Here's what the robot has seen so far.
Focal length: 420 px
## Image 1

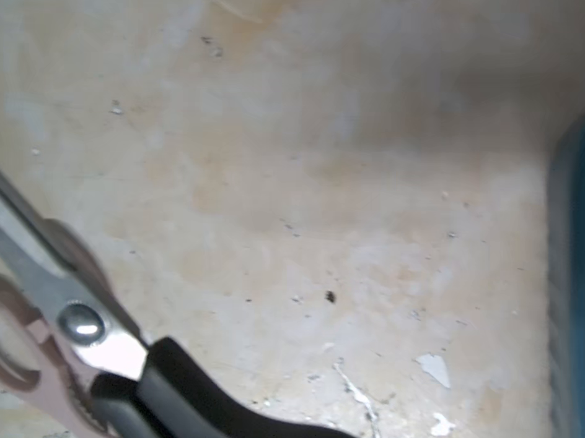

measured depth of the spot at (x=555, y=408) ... 17.2 cm
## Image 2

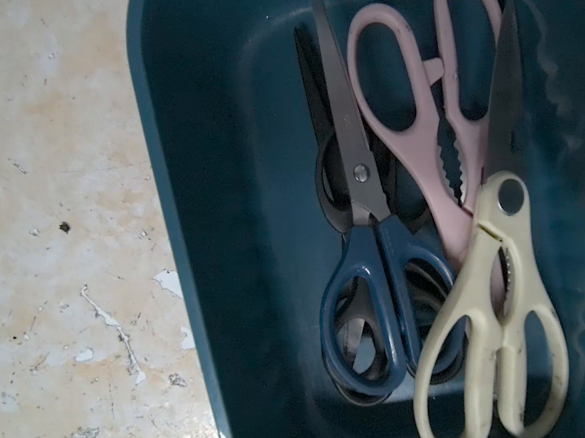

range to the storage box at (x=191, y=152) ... 17.5 cm
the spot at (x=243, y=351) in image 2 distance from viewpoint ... 18.1 cm
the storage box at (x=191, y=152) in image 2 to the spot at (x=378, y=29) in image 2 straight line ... 10.2 cm
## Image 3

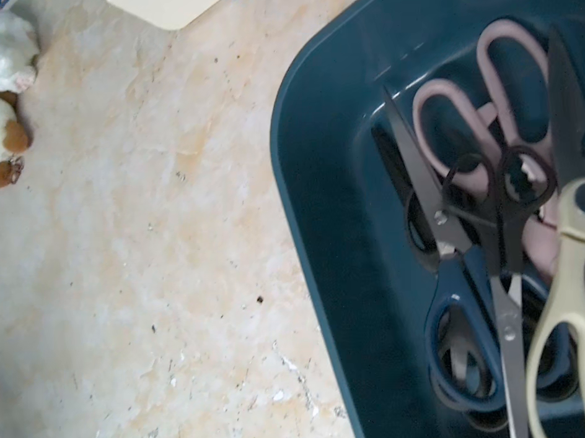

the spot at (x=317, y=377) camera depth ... 27.8 cm
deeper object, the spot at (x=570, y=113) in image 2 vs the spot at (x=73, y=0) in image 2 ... the spot at (x=73, y=0) in image 2
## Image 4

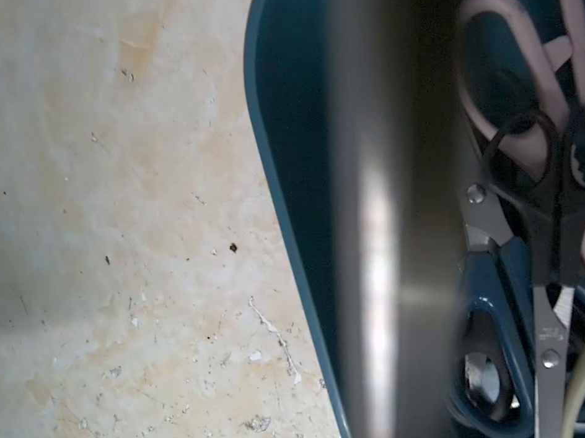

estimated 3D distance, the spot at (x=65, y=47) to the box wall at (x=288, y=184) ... 23.8 cm
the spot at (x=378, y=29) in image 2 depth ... 20.0 cm
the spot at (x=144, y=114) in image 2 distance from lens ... 15.9 cm
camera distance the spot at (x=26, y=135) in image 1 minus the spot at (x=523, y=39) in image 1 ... 6.1 cm
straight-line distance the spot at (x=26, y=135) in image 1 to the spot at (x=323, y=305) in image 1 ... 16.2 cm
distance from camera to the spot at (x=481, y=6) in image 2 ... 18.8 cm
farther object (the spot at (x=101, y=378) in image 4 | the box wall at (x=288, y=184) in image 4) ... the spot at (x=101, y=378) in image 4
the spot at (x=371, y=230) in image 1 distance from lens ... 19.4 cm
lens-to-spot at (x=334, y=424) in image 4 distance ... 23.9 cm
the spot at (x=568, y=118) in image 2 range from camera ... 15.7 cm
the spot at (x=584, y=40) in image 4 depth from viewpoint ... 13.7 cm
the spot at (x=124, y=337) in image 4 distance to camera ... 33.8 cm
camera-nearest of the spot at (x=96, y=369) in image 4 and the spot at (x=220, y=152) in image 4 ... the spot at (x=220, y=152) in image 4
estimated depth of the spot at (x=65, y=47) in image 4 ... 32.3 cm
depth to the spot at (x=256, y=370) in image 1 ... 21.4 cm
